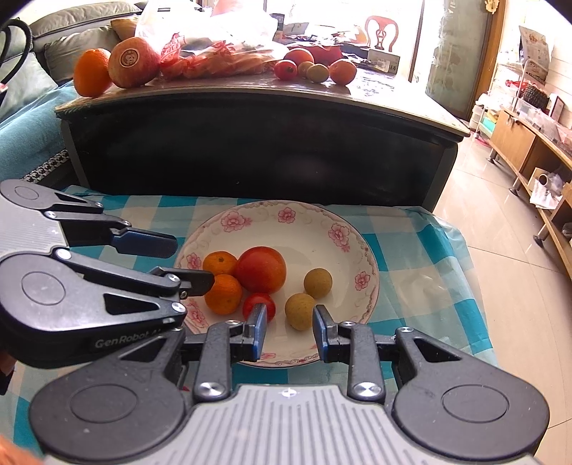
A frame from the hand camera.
line length the surface at (103, 249) to the surface at (64, 301): 9.6 inches.
the surface at (218, 311) ↔ the surface at (200, 165) distance: 7.6 inches.
the surface at (103, 249) range from camera: 10.3 inches.
Euclidean the surface at (420, 201)–the surface at (509, 161): 50.4 inches.
estimated depth of the surface at (396, 225): 11.8 inches.
camera-to-surface at (218, 311) distance: 8.0 inches.
